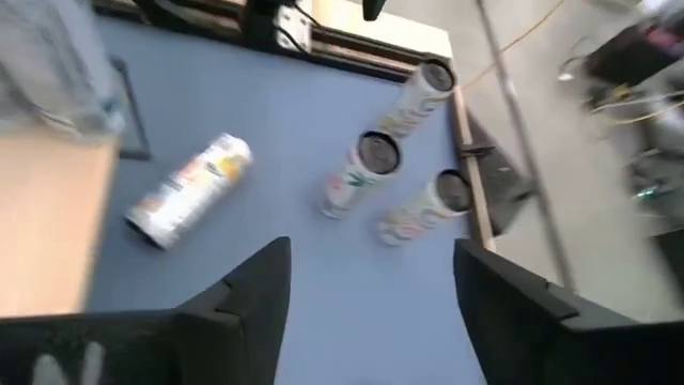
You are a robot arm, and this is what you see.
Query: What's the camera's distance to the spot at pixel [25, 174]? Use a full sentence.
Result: The spot at pixel [25, 174] has a depth from the camera of 25.5 cm.
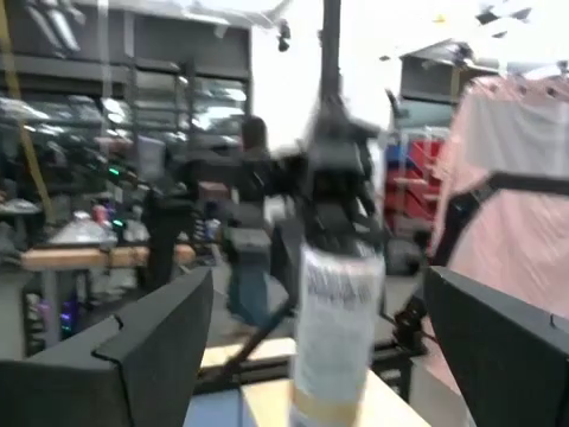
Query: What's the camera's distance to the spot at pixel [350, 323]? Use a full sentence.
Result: The spot at pixel [350, 323] has a depth from the camera of 27.8 cm.
